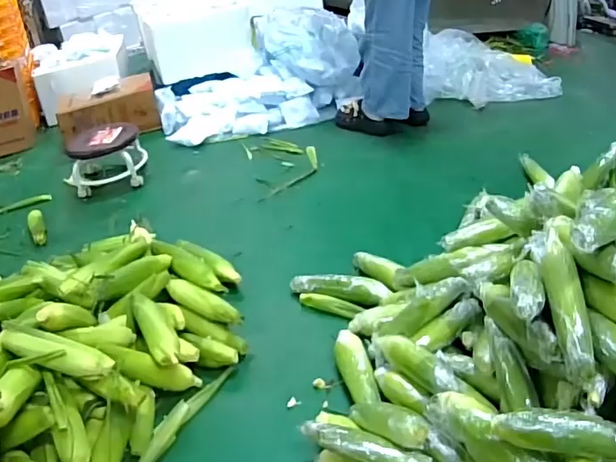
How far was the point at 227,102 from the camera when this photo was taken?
2214mm

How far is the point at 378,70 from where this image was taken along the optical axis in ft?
6.105

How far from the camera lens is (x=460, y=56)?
7.913 feet

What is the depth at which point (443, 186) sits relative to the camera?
5.577 ft

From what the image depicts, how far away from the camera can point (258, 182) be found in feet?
5.610

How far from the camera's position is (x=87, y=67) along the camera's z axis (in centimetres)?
237.6

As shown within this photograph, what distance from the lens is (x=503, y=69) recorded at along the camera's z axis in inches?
98.53

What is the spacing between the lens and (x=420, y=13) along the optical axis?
1819 mm
